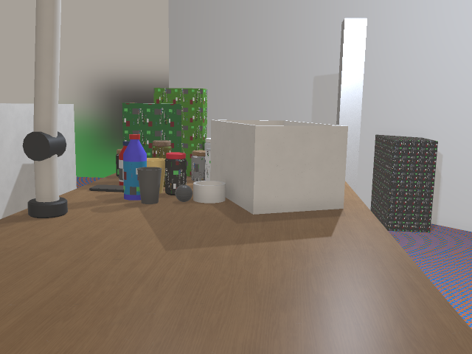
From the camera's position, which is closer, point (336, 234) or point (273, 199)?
point (336, 234)

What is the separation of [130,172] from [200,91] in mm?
523

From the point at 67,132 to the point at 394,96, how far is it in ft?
10.569

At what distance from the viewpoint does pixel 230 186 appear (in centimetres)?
130.0

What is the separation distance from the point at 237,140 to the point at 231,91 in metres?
4.720

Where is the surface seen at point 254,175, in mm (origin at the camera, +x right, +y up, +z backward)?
(46, 3, -1127)

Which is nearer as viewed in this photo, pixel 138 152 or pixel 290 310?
pixel 290 310

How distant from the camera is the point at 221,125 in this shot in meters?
1.359

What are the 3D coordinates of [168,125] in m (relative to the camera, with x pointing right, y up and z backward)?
(-0.228, 0.175, -1.549)

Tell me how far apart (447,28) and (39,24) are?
3713mm

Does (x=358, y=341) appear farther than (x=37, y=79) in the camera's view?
No

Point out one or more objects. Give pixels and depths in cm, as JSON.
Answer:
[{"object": "jar", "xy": [175, 172], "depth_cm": 134.0}]

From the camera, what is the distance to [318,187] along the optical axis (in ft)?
3.911

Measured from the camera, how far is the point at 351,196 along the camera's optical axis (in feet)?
4.584

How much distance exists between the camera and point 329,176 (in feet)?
3.931

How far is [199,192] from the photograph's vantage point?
1.264m

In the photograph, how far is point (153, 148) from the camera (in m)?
1.476

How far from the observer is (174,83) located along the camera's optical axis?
6724mm
